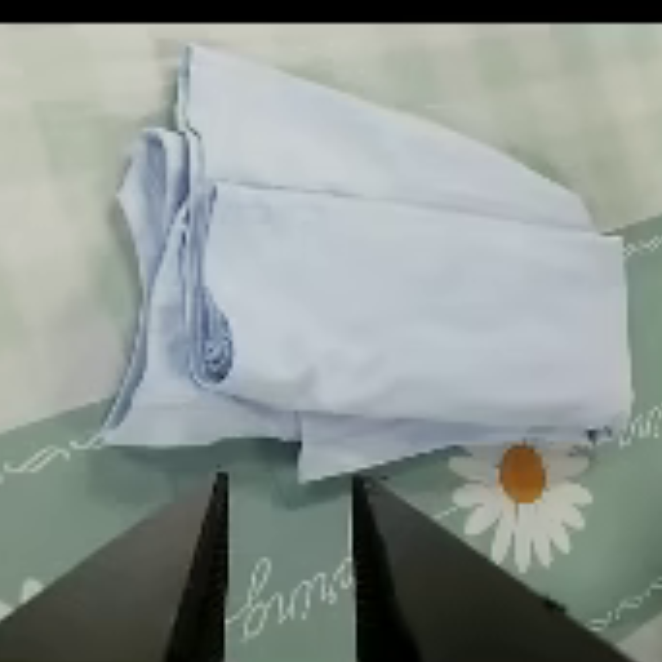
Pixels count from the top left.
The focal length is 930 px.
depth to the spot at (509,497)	59.4 cm
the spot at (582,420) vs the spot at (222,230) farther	the spot at (582,420)
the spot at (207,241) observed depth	47.6 cm
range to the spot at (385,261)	51.1 cm
